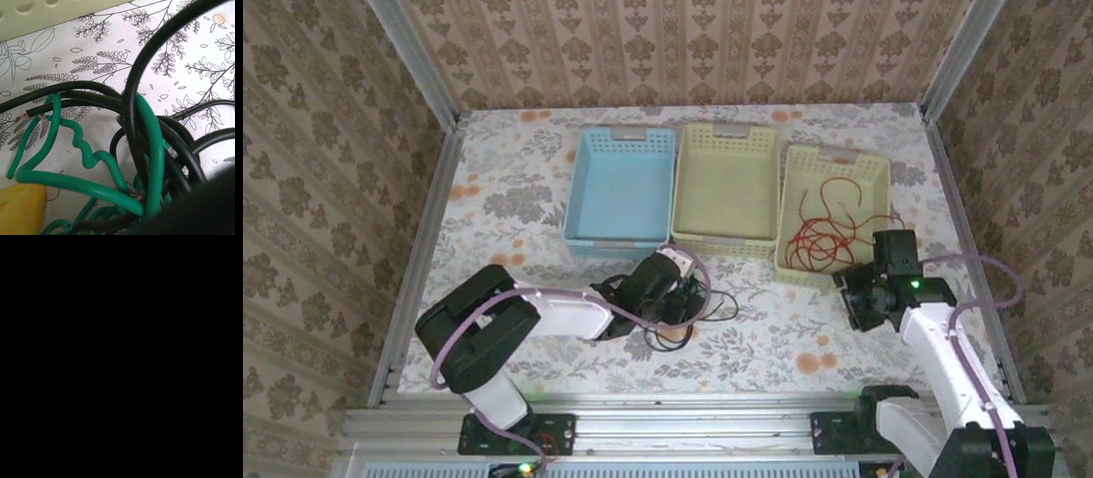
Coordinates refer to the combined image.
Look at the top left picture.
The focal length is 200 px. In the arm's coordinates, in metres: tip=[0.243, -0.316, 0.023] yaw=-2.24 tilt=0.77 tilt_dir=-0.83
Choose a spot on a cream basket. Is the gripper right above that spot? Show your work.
Cream basket: at (20, 16)
Spot straight below the gripper: (110, 186)
Offset right in the picture ≈ -0.047 m
Offset up in the picture ≈ 0.084 m
Picture right, in the arm's axes = (cos(yaw), sin(yaw)) = (cos(-2.24), sin(-2.24)) = (-0.620, -0.784)
Picture up, in the arm's axes = (-sin(yaw), cos(yaw)) = (0.784, -0.620)
Move = offset right × picture right + offset up × picture up = -0.047 × (-0.620, -0.784) + 0.084 × (0.784, -0.620) = (0.095, -0.015) m
Target = tip + move = (0.243, -0.316) + (0.095, -0.015) = (0.338, -0.331) m
Distance to move = √(0.095² + (-0.015)²) = 0.096 m
Lined up (within 0.02 m)? 0.096 ≥ 0.02, so no
